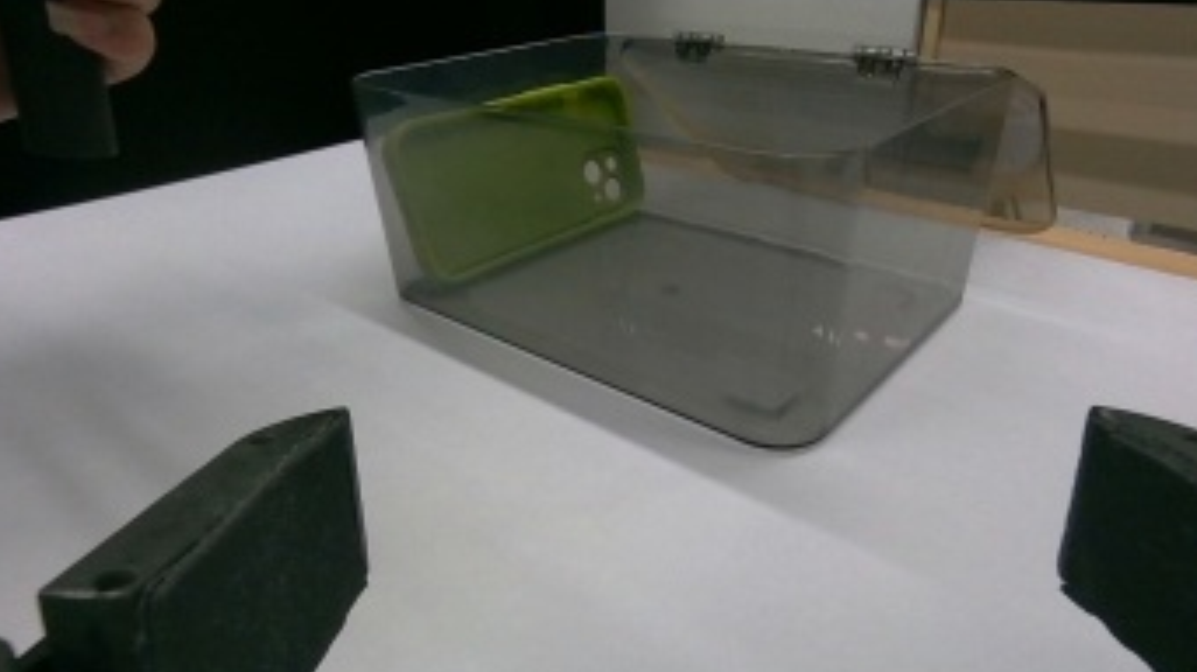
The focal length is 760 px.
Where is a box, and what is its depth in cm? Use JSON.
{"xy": [687, 208], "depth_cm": 22.9}
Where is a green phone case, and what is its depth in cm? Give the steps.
Position in the image: (516, 169)
Edge pixels: (496, 102), (542, 249)
Size in the image = sqrt((542 - 496)^2 + (249 - 102)^2) = 154 px
True size ≈ 5.3 cm
Depth = focal length * true size / size in the image = 760 * 5.3 / 154 = 26.2 cm
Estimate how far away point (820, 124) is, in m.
0.37
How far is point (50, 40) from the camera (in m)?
0.23
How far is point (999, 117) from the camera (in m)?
0.29
